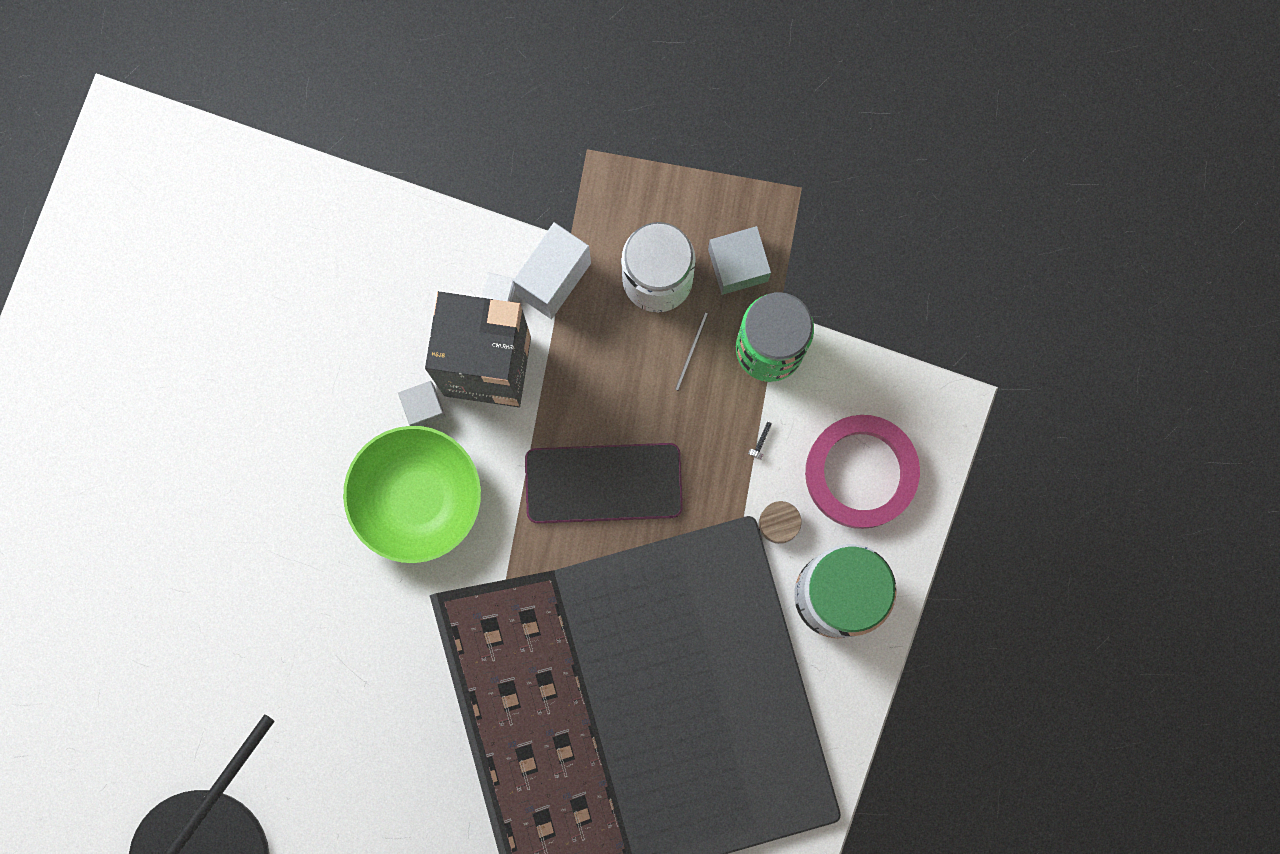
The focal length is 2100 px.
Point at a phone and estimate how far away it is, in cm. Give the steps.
Position in the image: (603, 483)
Opposite edges: (526, 486), (681, 480)
Apparent size = sqrt((681 - 526)**2 + (486 - 480)**2) = 155 px
Physical size ~ 15.0 cm
Depth = focal length * physical size / apparent size = 2100 * 15.0 / 155 = 203.2 cm
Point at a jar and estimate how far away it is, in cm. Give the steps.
Position in the image: (845, 591)
Opposite edges: (845, 544), (845, 637)
Apparent size = 637 - 544 = 93 px
Physical size ~ 8.3 cm
Depth = focal length * physical size / apparent size = 2100 * 8.3 / 93 = 187.4 cm
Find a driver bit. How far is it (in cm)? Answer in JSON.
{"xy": [691, 351], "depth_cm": 204.9}
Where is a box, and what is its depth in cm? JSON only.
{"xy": [478, 349], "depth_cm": 186.0}
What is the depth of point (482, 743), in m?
1.851
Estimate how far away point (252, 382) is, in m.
2.049
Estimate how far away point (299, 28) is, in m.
2.848
